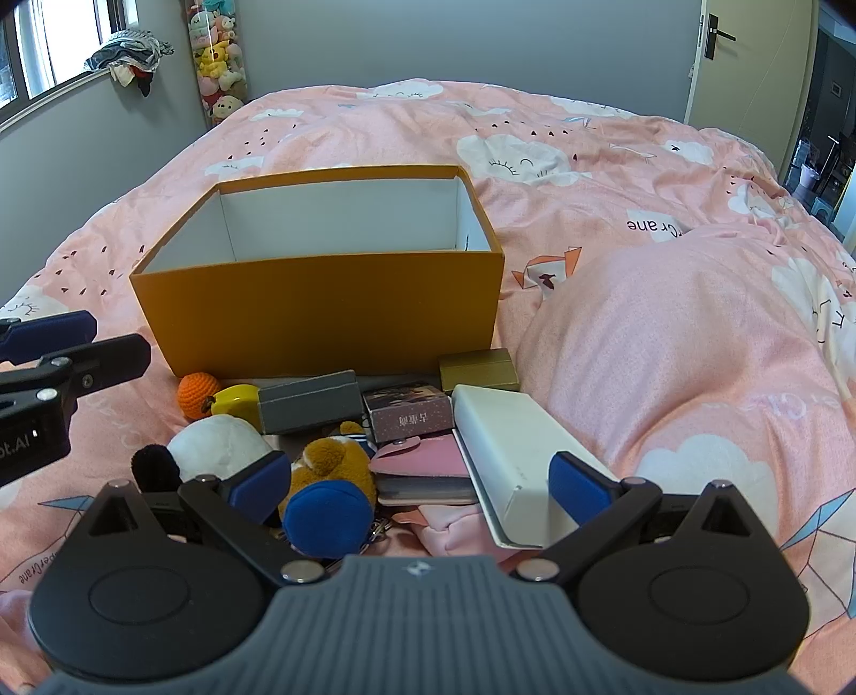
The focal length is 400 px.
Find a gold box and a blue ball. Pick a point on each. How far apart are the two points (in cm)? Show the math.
Gold box: at (479, 369), depth ≈ 30.6 cm
Blue ball: at (327, 516), depth ≈ 18.6 cm
Gap in the image plane ≈ 11.6 cm
Depth gap = 30.6 − 18.6 = 12.0 cm
Distance = √(gap in the image plane² + depth gap²) = √(11.6² + 12.0²) = 16.7 cm
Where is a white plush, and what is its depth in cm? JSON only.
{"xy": [220, 444], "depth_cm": 21.6}
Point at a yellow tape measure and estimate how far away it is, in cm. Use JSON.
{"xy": [236, 399], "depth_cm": 28.7}
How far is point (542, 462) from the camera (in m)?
0.164
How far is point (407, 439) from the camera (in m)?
0.265
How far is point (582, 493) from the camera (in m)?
0.106
